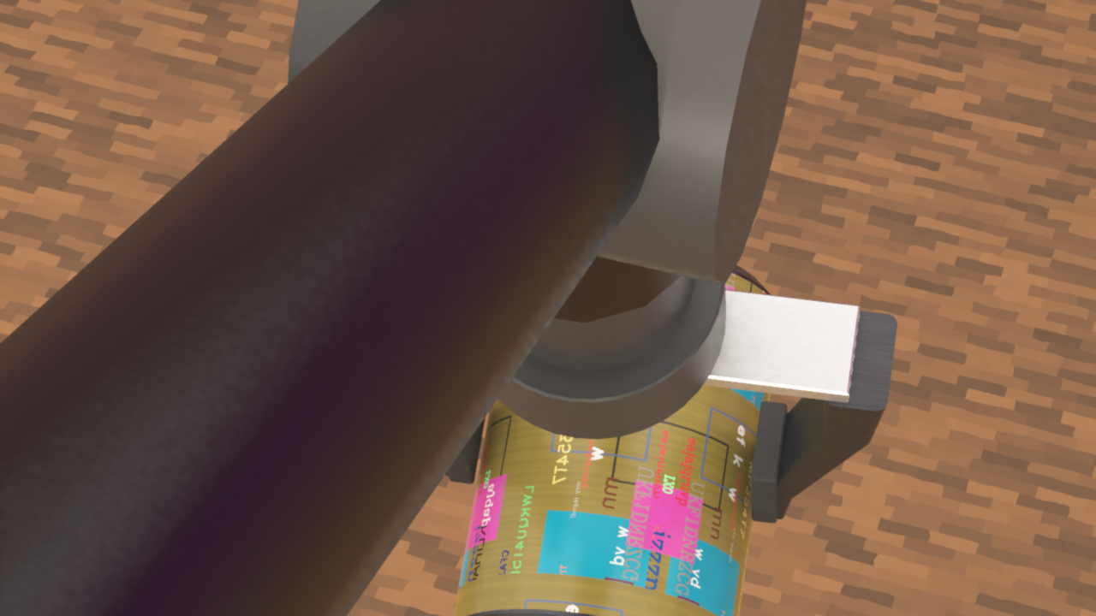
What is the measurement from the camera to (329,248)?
0.405m

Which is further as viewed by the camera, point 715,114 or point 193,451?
point 715,114

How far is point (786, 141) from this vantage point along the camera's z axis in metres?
2.352

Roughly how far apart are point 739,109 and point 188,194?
0.142 meters

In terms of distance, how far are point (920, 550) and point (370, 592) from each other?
380 millimetres

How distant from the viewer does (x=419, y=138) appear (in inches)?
17.50

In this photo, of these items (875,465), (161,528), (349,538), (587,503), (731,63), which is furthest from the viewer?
(875,465)

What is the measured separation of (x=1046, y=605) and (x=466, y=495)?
1.335 ft

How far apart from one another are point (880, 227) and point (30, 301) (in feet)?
2.109

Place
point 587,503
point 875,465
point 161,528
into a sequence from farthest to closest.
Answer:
point 875,465 > point 587,503 > point 161,528

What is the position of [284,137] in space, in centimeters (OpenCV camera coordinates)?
(-3.8, -2.5, 43.5)

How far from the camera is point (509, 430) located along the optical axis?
0.783m

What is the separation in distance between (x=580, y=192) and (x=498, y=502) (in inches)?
11.91

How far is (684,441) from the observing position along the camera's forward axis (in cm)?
77.1

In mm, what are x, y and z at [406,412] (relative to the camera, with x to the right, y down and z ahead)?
(-19, 14, 400)

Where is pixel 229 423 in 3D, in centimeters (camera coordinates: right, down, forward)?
(-3.8, 1.4, 36.1)

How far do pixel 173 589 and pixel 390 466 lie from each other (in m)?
0.064

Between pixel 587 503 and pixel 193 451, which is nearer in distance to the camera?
pixel 193 451

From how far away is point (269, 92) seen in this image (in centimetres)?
237.6

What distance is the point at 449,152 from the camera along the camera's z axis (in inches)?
17.56

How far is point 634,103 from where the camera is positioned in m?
0.514

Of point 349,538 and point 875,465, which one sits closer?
point 349,538

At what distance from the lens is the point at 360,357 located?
15.46 inches
